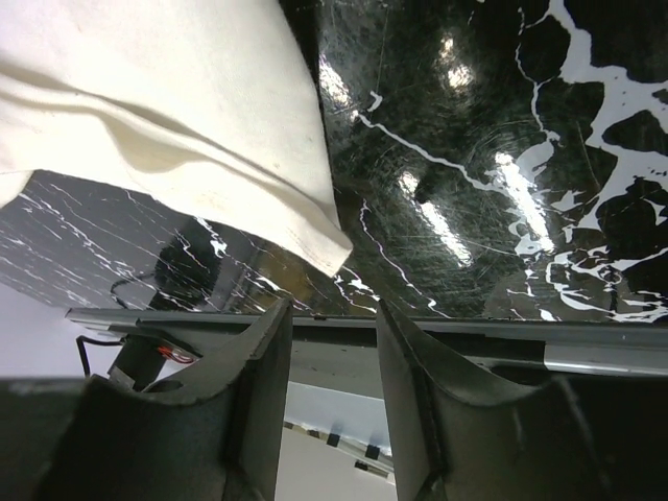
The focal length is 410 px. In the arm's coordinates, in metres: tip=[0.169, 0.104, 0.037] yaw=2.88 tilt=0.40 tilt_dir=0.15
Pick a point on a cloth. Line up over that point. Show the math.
Cloth: pixel (180, 101)
Where the gripper would land: (362, 237)
Gap right in the picture ~ -0.060 m
Gap up in the picture ~ 0.055 m
Picture right, in the arm's axes = (cos(yaw), sin(yaw)) = (cos(2.88), sin(2.88)) = (-0.966, 0.259)
Picture up, in the arm's axes = (-sin(yaw), cos(yaw)) = (-0.259, -0.966)
Move = gap right * picture right + gap up * picture up = -0.060 * (-0.966, 0.259) + 0.055 * (-0.259, -0.966) = (0.044, -0.069) m
Target = tip + move = (0.169, 0.104) + (0.044, -0.069) = (0.213, 0.035) m
Length of the move = sqrt(0.044**2 + (-0.069)**2) = 0.082 m
Lined up before moving (within 0.02 m)? 0.082 >= 0.02, so no
